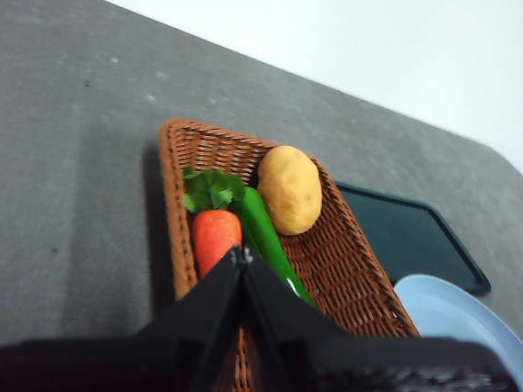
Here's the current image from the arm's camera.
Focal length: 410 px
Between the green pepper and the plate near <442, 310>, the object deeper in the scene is the plate.
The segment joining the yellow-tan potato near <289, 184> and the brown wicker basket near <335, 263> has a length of 0.09 m.
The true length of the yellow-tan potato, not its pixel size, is 0.09 m.
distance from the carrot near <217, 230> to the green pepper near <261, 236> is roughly 0.05 m
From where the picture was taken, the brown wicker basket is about 0.39 m away.
